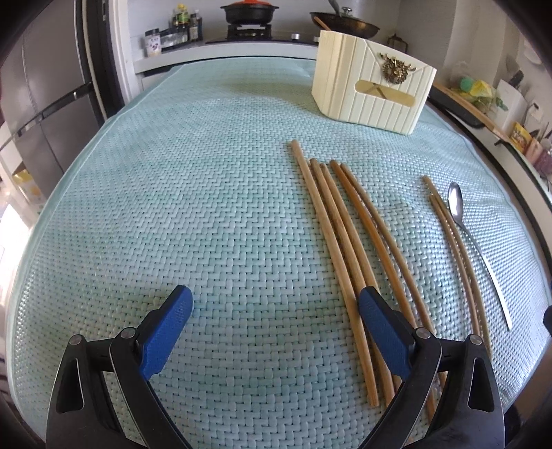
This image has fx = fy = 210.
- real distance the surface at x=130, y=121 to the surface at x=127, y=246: 24.5 centimetres
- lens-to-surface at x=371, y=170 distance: 19.1 centimetres
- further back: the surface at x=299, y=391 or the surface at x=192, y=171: the surface at x=192, y=171
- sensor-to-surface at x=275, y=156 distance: 19.3 centimetres
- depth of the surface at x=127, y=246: 12.8 centimetres
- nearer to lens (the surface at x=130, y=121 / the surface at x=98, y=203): the surface at x=98, y=203
